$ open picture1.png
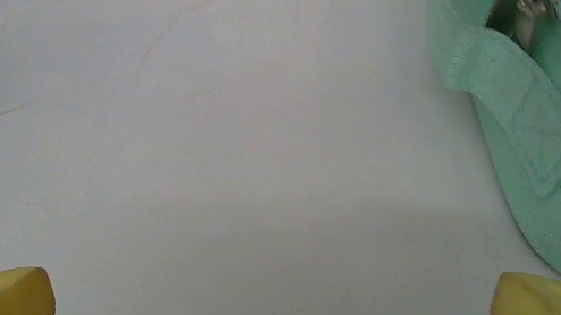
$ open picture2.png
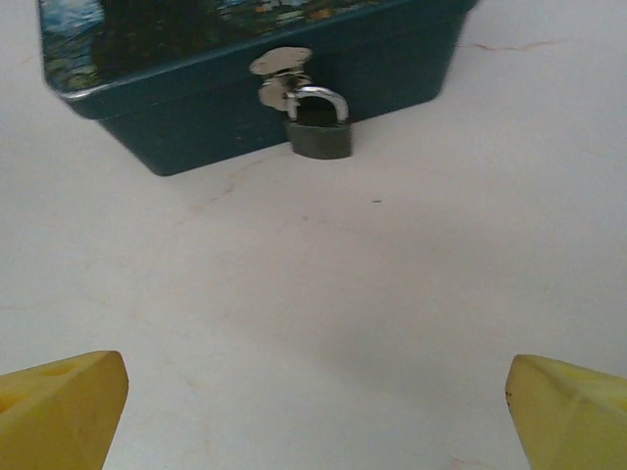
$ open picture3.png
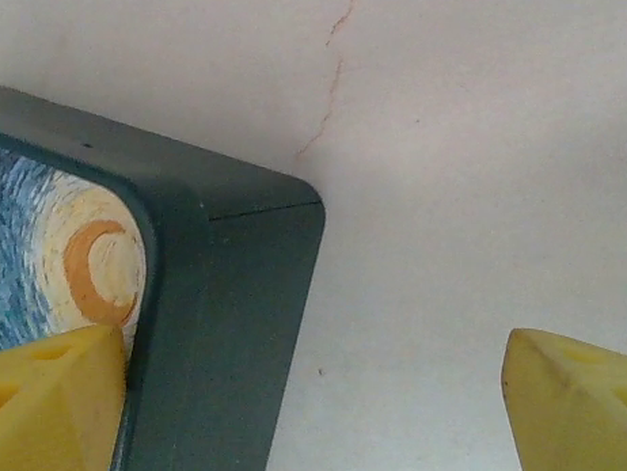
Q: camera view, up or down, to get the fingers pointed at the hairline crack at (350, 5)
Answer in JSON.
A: {"value": "up"}
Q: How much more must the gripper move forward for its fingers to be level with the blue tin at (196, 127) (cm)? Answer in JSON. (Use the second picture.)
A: {"value_cm": 11.0}
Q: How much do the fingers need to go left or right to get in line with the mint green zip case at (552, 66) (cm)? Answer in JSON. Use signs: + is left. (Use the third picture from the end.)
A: {"left_cm": -9.1}
